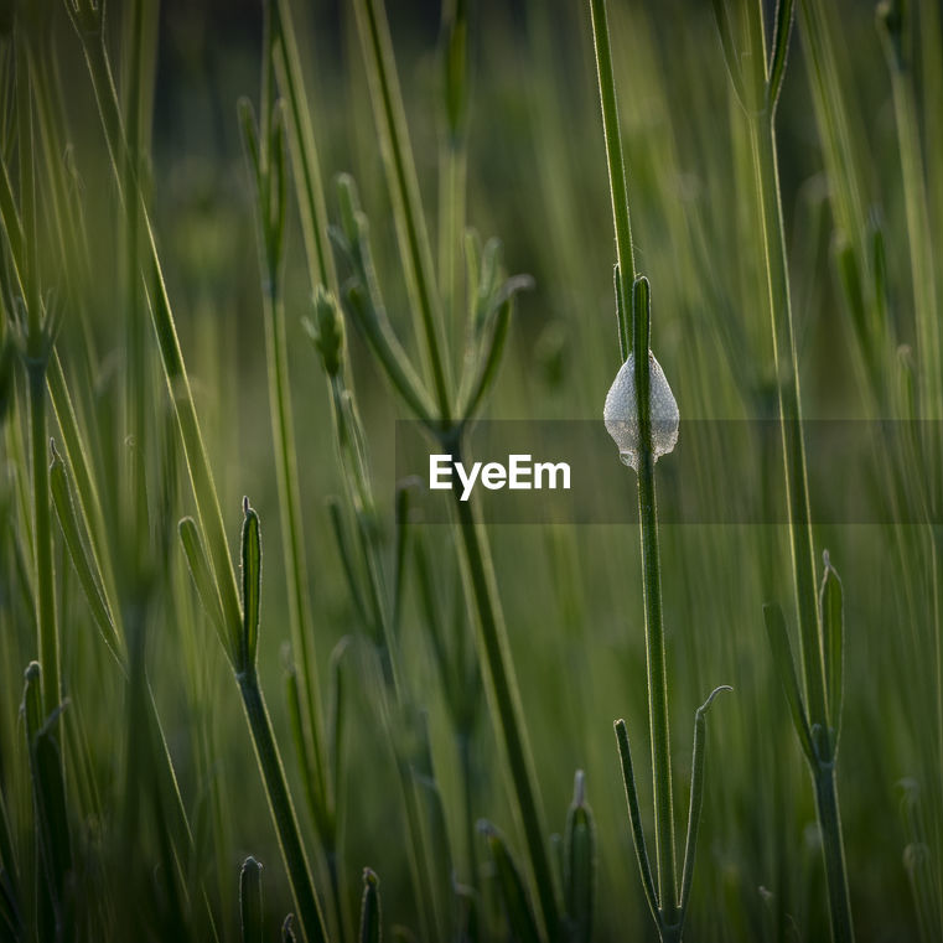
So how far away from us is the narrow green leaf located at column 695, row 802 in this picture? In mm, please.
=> 112
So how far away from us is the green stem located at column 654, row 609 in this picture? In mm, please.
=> 105
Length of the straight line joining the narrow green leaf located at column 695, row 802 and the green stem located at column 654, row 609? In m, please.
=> 0.021
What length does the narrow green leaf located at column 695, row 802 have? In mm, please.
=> 23
